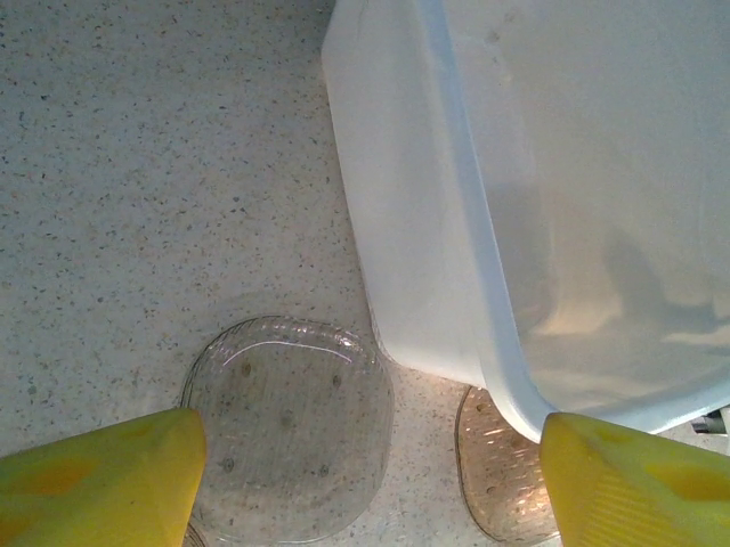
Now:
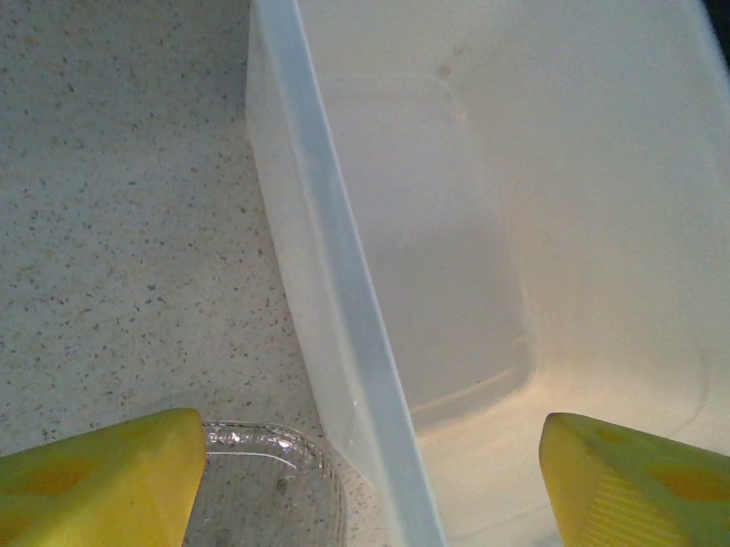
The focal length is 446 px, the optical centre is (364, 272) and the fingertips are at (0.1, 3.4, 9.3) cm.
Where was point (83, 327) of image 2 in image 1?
[179, 226]
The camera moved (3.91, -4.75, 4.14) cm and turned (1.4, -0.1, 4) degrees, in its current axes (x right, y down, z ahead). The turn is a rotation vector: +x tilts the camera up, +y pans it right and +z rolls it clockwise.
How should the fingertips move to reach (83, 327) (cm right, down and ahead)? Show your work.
Match in image 1: (179, 226)
Lens distortion: small
Corrected for the turn = (179, 226) rotated by (-1.4, 0.1, -4) degrees = (178, 250)
Shift in x = 178 − 83 = 95 px
Pixels from centre = 178 − 364 = -186 px
Depth = (focal length × move right − pixels from centre × move ahead) / shift = (446 × 3.91 − (-186) × 4.14) / 95 = (1743.86 − (-770.04)) / 95 = 2513.9 / 95 = 26.5 cm
Right of the camera ≈ -17.0 cm
Down from the camera ≈ 3.3 cm
From the fingertips = (right, down, depth) − fingertips = (-17.0, 3.3, 26.5) − (0.1, 3.4, 9.3) = (-17.1, -0.1, 17.2) cm
Is that point where the fingertips would close? no
